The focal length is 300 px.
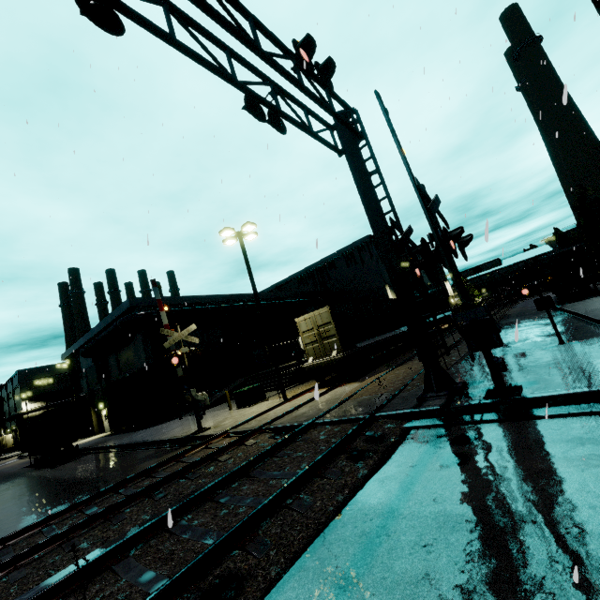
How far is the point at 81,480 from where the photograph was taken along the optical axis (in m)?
12.5

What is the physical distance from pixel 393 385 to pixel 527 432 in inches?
230

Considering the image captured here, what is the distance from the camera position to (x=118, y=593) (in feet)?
12.9

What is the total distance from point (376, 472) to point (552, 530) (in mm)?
2725

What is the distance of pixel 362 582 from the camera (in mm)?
3049

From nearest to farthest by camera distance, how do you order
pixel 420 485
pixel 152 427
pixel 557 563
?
1. pixel 557 563
2. pixel 420 485
3. pixel 152 427

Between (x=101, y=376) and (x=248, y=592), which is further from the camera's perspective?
(x=101, y=376)

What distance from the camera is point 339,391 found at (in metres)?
13.5

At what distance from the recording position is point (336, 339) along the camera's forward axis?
16.1m

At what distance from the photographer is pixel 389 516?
3.98 metres

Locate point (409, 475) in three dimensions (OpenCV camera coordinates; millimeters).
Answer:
(1771, 2850, 4863)

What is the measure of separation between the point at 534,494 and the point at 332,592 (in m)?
2.60

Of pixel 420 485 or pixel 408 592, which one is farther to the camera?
pixel 420 485

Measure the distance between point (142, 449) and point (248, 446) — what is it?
31.3ft

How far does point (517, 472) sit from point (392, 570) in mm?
2303

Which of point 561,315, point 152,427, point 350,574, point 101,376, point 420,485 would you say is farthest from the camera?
point 101,376

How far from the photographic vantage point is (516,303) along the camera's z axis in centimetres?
4425

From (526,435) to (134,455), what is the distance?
16.3 m

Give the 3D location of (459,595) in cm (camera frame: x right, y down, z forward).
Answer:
(139, 256, 260)

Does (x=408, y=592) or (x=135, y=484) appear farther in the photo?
(x=135, y=484)

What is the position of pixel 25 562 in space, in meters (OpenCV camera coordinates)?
(-5.09, 4.87, 5.57)

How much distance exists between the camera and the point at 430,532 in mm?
3465

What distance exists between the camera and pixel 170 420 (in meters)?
24.5
